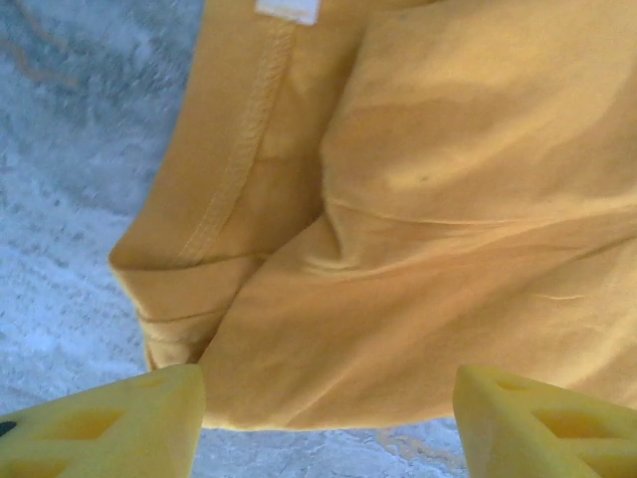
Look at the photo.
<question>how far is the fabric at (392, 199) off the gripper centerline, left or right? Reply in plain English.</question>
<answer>With respect to the gripper tips, the lateral displacement of the fabric at (392, 199) is 18 millimetres to the right.</answer>
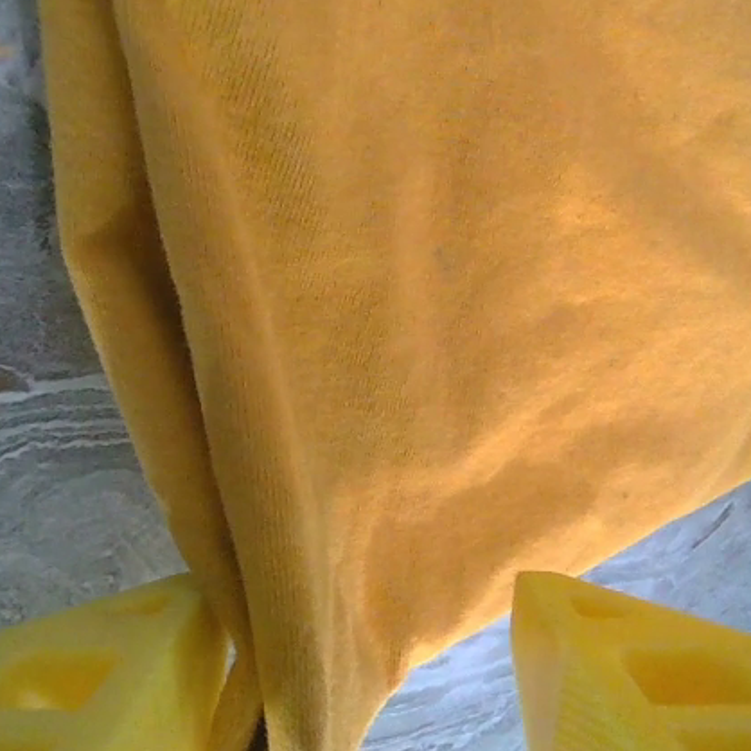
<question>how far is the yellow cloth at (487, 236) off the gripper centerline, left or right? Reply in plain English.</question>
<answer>With respect to the gripper tips, the lateral displacement of the yellow cloth at (487, 236) is 18 millimetres to the right.</answer>
